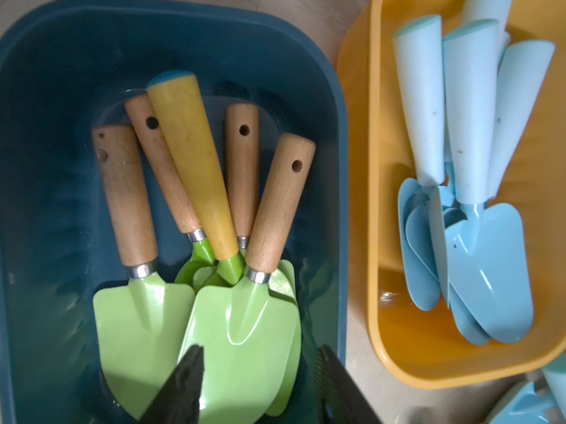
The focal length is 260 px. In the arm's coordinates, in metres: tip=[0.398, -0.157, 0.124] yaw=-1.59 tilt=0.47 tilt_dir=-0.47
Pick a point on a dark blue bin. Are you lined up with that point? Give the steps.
Dark blue bin: at (82, 53)
Spot straight below the gripper: (240, 290)
Error right in the image ≈ -0.078 m
Error up in the image ≈ 0.122 m
Image right, in the arm's axes = (cos(yaw), sin(yaw)) = (cos(-1.59), sin(-1.59)) = (-0.019, -1.000)
Image up, in the arm's axes = (-sin(yaw), cos(yaw)) = (1.000, -0.019)
Move = error right × image right + error up × image up = -0.078 × (-0.019, -1.000) + 0.122 × (1.000, -0.019) = (0.123, 0.076) m
Goal = tip + move = (0.398, -0.157) + (0.123, 0.076) = (0.521, -0.081) m
Length of the move = √(0.123² + 0.076²) = 0.145 m
Lined up (within 0.02 m)? 0.145 ≥ 0.02, so no
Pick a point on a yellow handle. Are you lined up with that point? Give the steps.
Yellow handle: at (174, 92)
Spot straight below the gripper: (240, 290)
Error right in the image ≈ -0.035 m
Error up in the image ≈ 0.102 m
Image right, in the arm's axes = (cos(yaw), sin(yaw)) = (cos(-1.59), sin(-1.59)) = (-0.019, -1.000)
Image up, in the arm's axes = (-sin(yaw), cos(yaw)) = (1.000, -0.019)
Move = error right × image right + error up × image up = -0.035 × (-0.019, -1.000) + 0.102 × (1.000, -0.019) = (0.103, 0.033) m
Goal = tip + move = (0.398, -0.157) + (0.103, 0.033) = (0.501, -0.124) m
Length of the move = √(0.103² + 0.033²) = 0.108 m
Lined up (within 0.02 m)? 0.108 ≥ 0.02, so no
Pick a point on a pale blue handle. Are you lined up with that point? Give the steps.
Pale blue handle: at (564, 371)
Spot straight below the gripper: (240, 290)
Error right in the image ≈ 0.263 m
Error up in the image ≈ -0.079 m
Image right, in the arm's axes = (cos(yaw), sin(yaw)) = (cos(-1.59), sin(-1.59)) = (-0.019, -1.000)
Image up, in the arm's axes = (-sin(yaw), cos(yaw)) = (1.000, -0.019)
Move = error right × image right + error up × image up = 0.263 × (-0.019, -1.000) + (-0.079) × (1.000, -0.019) = (-0.084, -0.261) m
Goal = tip + move = (0.398, -0.157) + (-0.084, -0.261) = (0.314, -0.418) m
Length of the move = √((-0.084)² + (-0.261)²) = 0.274 m
Lined up (within 0.02 m)? 0.274 ≥ 0.02, so no
